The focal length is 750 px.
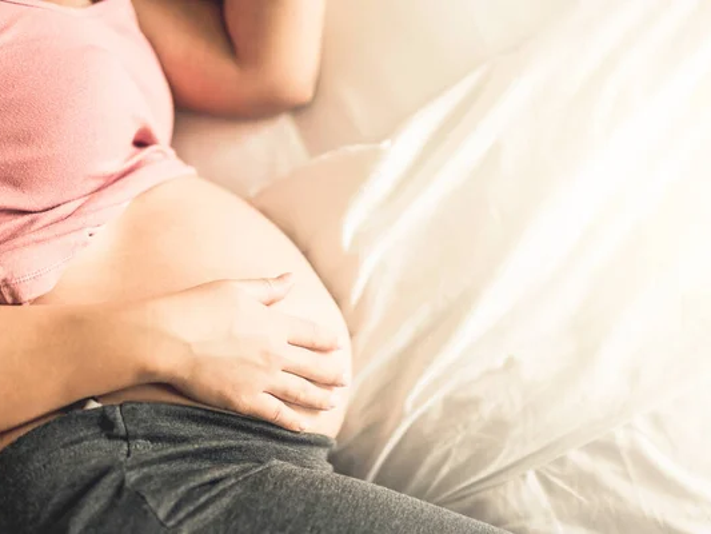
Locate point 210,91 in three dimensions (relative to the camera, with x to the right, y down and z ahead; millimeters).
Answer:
(-172, -207, 885)

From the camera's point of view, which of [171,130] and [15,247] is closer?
[15,247]

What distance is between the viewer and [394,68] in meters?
0.87

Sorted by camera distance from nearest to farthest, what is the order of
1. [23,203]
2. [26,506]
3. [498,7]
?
[26,506]
[23,203]
[498,7]

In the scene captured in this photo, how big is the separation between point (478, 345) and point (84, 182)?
414 millimetres

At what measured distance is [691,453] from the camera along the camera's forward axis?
2.30 ft

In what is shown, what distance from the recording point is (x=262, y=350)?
0.69 metres

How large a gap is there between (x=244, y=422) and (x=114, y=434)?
12 cm

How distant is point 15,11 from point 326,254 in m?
0.38

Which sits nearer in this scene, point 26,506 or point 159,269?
point 26,506

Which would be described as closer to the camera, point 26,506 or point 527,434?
point 26,506

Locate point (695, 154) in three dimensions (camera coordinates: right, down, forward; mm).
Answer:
(346, -115, 772)

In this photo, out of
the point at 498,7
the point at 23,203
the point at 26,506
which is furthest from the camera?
the point at 498,7

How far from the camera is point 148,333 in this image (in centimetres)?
65

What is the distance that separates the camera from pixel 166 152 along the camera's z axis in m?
0.82

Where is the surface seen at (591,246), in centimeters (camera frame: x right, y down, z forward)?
(23, -2, 75)

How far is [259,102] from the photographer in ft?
2.91

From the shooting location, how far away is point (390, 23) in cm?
87

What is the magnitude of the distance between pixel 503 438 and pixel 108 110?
0.50m

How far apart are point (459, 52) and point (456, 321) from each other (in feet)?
1.04

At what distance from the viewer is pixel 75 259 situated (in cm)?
71

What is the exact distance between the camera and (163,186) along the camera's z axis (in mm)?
795

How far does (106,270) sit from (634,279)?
0.51 meters
